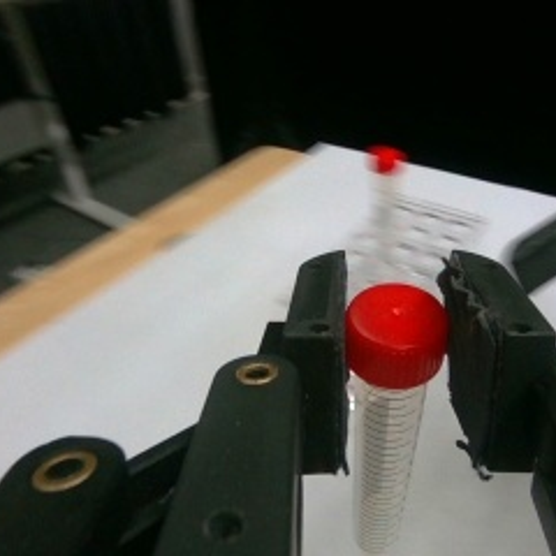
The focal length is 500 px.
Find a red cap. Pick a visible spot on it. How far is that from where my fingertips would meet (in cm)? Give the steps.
Where the fingertips would meet: pixel (395, 307), depth ≈ 11.2 cm
Red cap: pixel (394, 316), depth ≈ 9.4 cm
Ahead = object depth - fingertip depth = 9.4 - 11.2 = -1.8 cm
Right of the fingertips ≈ -0.2 cm
Down from the fingertips ≈ 0.0 cm
Distance = sqrt(ahead^2 + right^2 + down^2) = sqrt((-1.8)^2 + (-0.2)^2 + 0.0^2) = 1.8 cm
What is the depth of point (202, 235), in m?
0.499
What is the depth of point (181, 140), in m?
2.212
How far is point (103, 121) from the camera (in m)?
2.189
